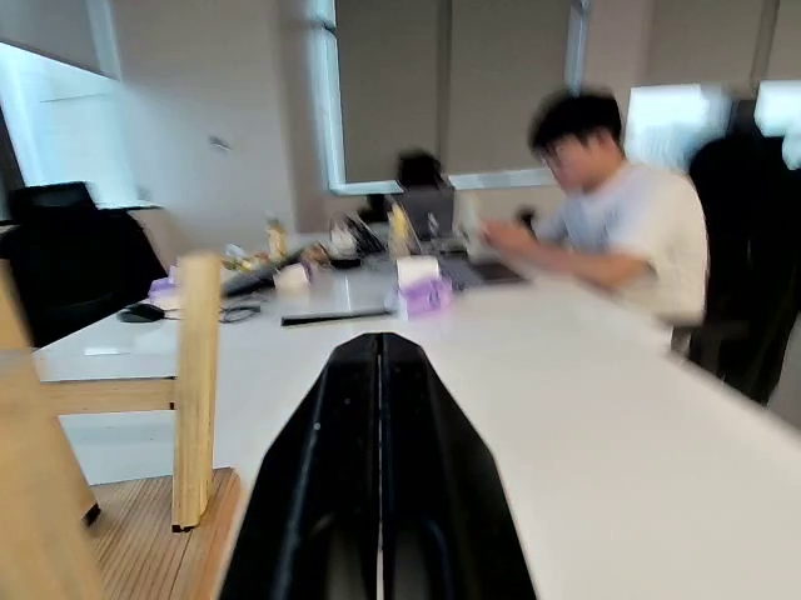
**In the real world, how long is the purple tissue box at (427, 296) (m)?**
0.114 m.

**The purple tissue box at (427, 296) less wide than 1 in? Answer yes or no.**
No.

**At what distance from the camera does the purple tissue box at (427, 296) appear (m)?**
0.778 m.

